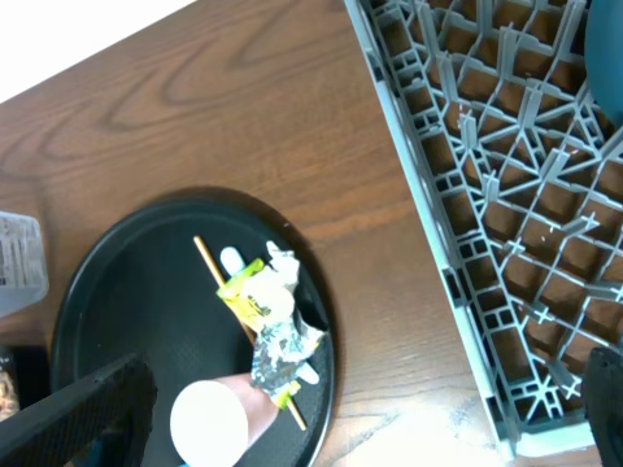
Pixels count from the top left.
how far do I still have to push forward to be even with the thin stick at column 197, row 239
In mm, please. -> 356 mm
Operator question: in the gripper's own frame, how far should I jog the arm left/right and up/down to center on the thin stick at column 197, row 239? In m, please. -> 0.196 m left, then 0.134 m down
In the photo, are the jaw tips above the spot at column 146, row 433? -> yes
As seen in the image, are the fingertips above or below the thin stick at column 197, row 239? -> below
